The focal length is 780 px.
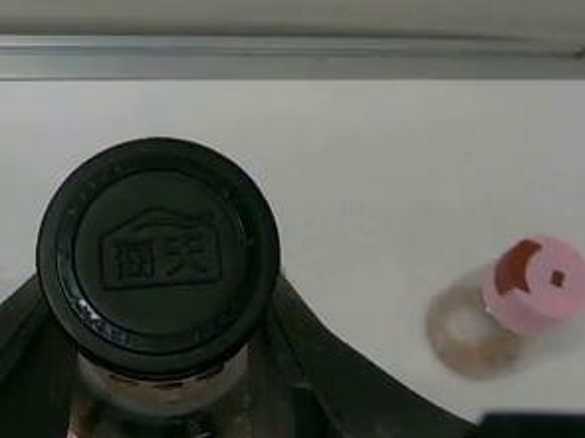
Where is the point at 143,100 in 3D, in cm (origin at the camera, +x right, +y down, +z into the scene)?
(-10.8, -8.6, 55.2)

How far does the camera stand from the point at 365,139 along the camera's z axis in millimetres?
573

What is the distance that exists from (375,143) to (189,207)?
0.481 meters

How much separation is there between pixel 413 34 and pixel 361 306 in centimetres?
23.8

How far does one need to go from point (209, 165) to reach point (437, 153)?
49.1cm

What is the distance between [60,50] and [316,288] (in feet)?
0.846

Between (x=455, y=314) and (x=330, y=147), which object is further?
(x=330, y=147)

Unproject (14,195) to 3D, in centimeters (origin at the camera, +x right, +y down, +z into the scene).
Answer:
(-18.5, -1.6, 50.2)

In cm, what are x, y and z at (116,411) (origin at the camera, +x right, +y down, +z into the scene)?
(-3.4, 3.7, 14.7)

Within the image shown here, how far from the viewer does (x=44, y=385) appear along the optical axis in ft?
0.352

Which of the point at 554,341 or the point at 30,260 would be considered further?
the point at 554,341

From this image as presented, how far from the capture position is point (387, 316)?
1.705ft

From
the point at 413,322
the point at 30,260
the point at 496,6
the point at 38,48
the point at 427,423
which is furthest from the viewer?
the point at 496,6

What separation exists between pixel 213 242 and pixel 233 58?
507mm

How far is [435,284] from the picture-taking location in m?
0.536

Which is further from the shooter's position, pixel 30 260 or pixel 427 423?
pixel 30 260

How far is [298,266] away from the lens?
0.522 meters

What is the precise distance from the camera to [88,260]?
9.6 cm

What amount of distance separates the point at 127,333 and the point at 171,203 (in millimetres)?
18

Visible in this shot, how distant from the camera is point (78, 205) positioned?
99 mm

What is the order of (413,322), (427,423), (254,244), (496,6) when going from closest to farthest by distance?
(427,423), (254,244), (413,322), (496,6)

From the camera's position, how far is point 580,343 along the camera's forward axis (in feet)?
1.766

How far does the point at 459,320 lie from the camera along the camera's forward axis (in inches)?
20.70
